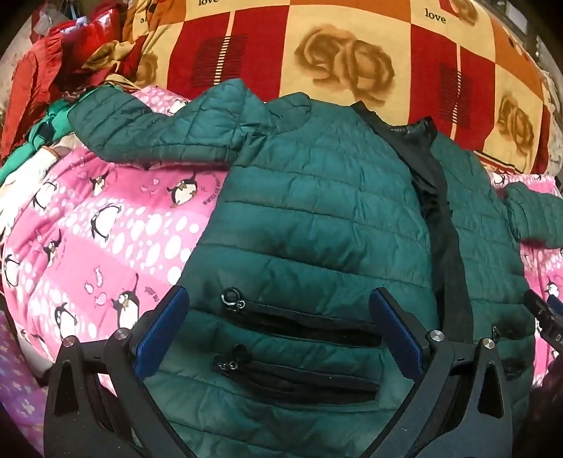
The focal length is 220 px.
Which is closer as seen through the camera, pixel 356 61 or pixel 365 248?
pixel 365 248

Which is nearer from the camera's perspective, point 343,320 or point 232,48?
point 343,320

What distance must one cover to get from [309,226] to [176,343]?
13.6cm

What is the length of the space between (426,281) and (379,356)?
80mm

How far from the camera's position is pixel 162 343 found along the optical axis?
7.5 cm

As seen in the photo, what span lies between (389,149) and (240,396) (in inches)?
12.95

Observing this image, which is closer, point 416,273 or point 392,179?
point 416,273

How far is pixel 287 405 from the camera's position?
0.106 metres

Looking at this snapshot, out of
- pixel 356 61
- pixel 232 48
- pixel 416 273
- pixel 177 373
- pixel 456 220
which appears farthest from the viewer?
pixel 232 48

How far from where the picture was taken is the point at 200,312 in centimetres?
13.5

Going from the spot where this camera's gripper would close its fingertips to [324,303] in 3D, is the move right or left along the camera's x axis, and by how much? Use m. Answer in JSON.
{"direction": "right", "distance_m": 0.033}

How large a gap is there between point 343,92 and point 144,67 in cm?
48.4

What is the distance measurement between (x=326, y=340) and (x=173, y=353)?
105 mm

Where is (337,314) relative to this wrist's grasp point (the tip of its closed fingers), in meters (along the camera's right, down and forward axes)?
(0.041, 0.024, 0.011)

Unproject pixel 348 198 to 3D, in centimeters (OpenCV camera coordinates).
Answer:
(6.6, -3.1, 19.7)

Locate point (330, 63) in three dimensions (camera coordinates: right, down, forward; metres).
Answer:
(0.098, -0.320, 0.317)

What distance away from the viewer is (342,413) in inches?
3.97

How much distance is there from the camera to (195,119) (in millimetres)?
211

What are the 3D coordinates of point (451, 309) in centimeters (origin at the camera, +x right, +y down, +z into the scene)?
(14.4, 6.5, 13.1)

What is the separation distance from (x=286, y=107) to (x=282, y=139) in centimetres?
11.6

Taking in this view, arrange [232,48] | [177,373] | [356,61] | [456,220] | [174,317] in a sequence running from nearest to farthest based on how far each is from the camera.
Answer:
[174,317] → [177,373] → [456,220] → [356,61] → [232,48]

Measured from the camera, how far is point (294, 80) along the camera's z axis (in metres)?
0.345

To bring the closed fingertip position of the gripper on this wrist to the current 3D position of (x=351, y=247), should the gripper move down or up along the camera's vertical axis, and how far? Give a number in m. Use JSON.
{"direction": "up", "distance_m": 0.022}

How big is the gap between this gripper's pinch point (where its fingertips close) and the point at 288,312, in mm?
23

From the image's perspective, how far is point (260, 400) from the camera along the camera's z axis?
0.354 ft

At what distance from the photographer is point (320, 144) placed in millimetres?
238

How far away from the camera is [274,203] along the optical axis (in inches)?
7.41
